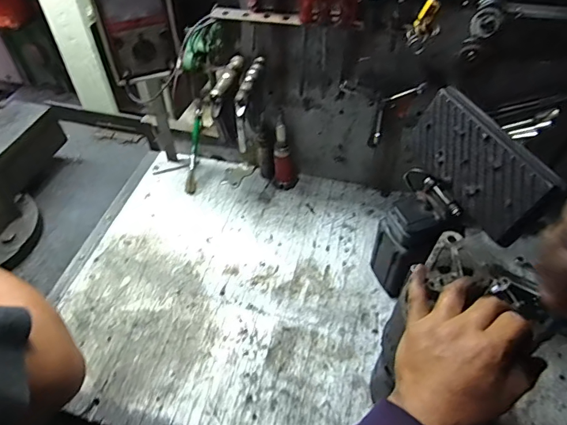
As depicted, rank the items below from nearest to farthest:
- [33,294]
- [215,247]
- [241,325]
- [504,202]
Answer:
[33,294] → [504,202] → [241,325] → [215,247]

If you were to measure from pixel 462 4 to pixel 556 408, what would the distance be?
0.58 metres

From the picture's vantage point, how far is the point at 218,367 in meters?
0.65

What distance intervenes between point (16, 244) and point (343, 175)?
66.6cm

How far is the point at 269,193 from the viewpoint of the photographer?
90.2 centimetres

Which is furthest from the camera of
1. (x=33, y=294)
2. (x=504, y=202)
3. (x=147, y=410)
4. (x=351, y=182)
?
(x=351, y=182)

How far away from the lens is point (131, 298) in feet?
2.41

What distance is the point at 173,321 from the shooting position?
70.5 centimetres

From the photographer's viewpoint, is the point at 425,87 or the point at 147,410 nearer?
the point at 147,410

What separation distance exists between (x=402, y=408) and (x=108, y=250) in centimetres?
61.7

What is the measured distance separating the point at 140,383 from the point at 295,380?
238 millimetres

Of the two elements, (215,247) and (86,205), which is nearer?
(215,247)

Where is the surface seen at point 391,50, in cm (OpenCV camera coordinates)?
(15.8, -23.8, 65.9)

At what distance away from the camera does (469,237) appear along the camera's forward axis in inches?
31.67

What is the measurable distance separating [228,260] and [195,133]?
0.31 m

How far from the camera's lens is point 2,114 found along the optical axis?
35.80 inches

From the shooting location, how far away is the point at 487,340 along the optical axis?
379 millimetres

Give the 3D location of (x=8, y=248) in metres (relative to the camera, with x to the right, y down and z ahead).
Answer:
(-0.530, 0.069, 0.788)

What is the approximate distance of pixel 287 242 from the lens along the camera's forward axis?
2.668 ft

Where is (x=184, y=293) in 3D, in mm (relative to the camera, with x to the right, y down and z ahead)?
(-176, 143, 740)

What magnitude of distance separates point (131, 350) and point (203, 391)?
0.461 ft

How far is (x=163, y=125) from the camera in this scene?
0.91 m
